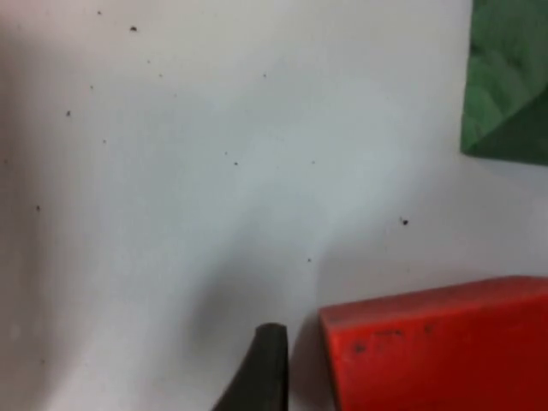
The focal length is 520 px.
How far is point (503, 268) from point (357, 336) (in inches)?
2.72

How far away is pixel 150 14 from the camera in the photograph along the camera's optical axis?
0.145 meters

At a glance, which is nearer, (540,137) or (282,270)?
(540,137)

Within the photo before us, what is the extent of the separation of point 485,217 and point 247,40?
0.259 ft

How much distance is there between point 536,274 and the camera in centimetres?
13.5

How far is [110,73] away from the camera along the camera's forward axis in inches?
5.63

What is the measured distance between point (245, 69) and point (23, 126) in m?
0.062

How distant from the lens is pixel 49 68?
0.144 meters

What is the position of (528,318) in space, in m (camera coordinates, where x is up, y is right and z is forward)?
(-0.016, 0.040, 0.083)

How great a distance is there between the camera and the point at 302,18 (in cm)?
14.4

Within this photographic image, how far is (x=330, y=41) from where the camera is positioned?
0.143m

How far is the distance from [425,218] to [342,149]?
0.093ft

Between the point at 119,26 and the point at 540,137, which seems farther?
the point at 119,26

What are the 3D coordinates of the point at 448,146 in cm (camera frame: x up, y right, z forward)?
(1.9, 4.6, 13.9)

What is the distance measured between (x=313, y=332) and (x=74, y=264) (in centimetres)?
6.5

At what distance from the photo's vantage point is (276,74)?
142 mm

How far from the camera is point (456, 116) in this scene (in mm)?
139

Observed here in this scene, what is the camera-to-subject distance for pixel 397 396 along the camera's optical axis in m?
0.083

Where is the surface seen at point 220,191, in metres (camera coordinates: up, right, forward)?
(0.008, -0.014, 0.139)

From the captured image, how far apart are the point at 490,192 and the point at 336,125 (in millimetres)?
44

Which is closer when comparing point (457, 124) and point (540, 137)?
point (540, 137)
